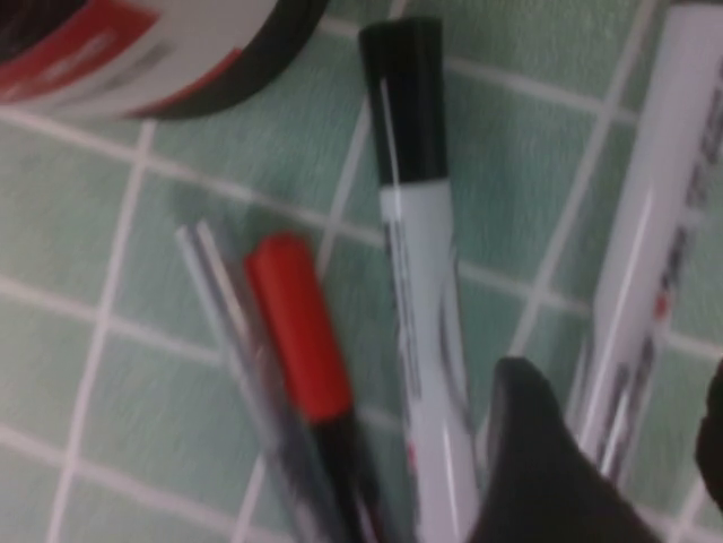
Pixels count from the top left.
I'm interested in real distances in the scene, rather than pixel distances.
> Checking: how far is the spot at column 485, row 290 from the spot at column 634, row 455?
5.3 cm.
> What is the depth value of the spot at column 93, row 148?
17.1 cm.
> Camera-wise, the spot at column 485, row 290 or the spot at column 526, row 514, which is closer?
The spot at column 526, row 514.
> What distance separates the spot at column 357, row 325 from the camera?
16.8 cm.
